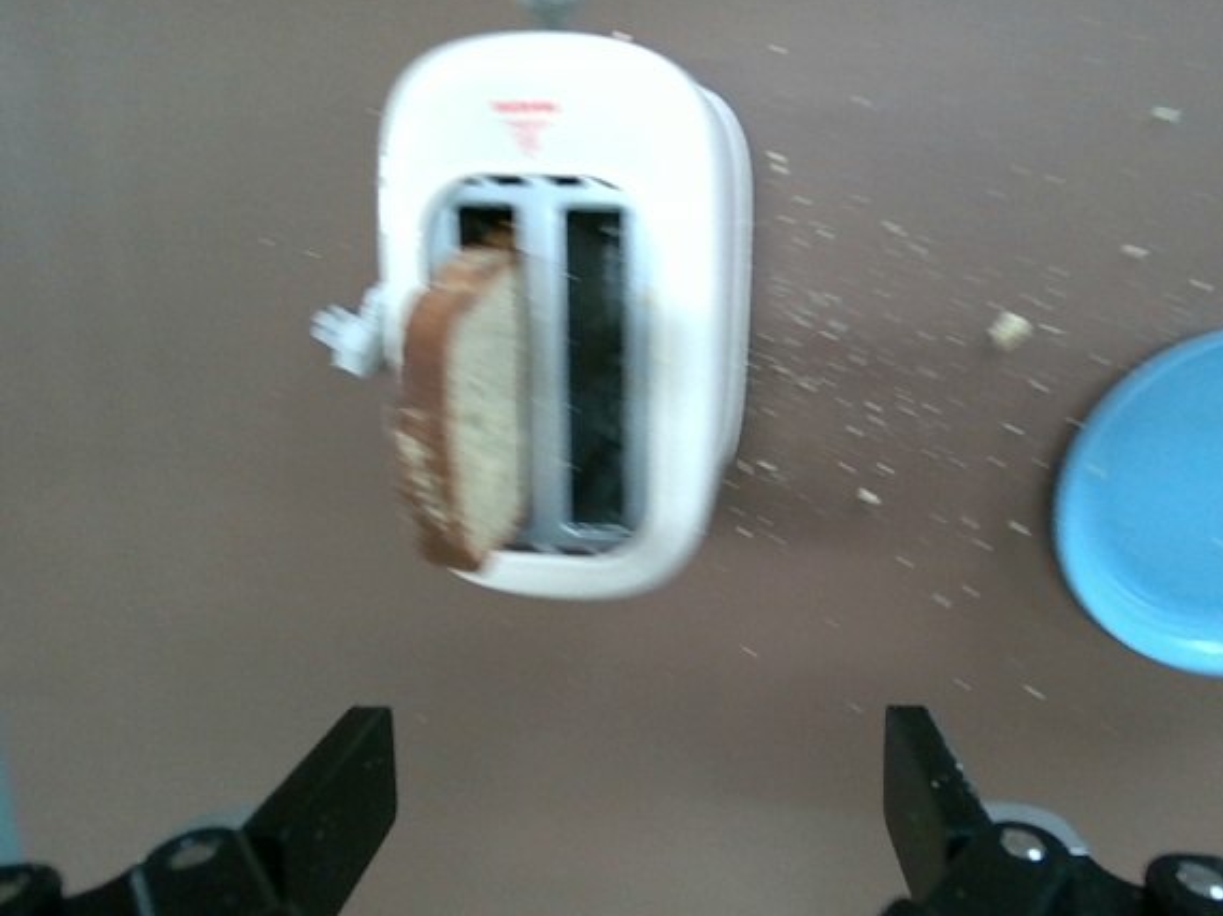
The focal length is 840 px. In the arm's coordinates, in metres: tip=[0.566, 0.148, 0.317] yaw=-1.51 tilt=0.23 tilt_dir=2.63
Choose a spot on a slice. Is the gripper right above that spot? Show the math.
Slice: pixel (467, 409)
Going straight down, the gripper lands at: (727, 428)
Gap right in the picture ≈ -0.077 m
Gap up in the picture ≈ 0.032 m
Picture right, in the arm's axes = (cos(yaw), sin(yaw)) = (cos(-1.51), sin(-1.51)) = (0.061, -0.998)
Picture up, in the arm's axes = (-sin(yaw), cos(yaw)) = (0.998, 0.061)
Move = gap right × picture right + gap up × picture up = -0.077 × (0.061, -0.998) + 0.032 × (0.998, 0.061) = (0.027, 0.079) m
Target = tip + move = (0.566, 0.148) + (0.027, 0.079) = (0.593, 0.227) m
Distance to move = √(0.027² + 0.079²) = 0.083 m
Lined up (within 0.02 m)? 0.083 ≥ 0.02, so no
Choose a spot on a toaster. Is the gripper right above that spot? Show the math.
Toaster: pixel (667, 185)
Going straight down, the gripper lands at: (727, 428)
Gap right in the picture ≈ -0.018 m
Gap up in the picture ≈ 0.100 m
Picture right, in the arm's axes = (cos(yaw), sin(yaw)) = (cos(-1.51), sin(-1.51)) = (0.061, -0.998)
Picture up, in the arm's axes = (-sin(yaw), cos(yaw)) = (0.998, 0.061)
Move = gap right × picture right + gap up × picture up = -0.018 × (0.061, -0.998) + 0.100 × (0.998, 0.061) = (0.099, 0.024) m
Target = tip + move = (0.566, 0.148) + (0.099, 0.024) = (0.665, 0.172) m
Distance to move = √(0.099² + 0.024²) = 0.102 m
Lined up (within 0.02 m)? 0.102 ≥ 0.02, so no
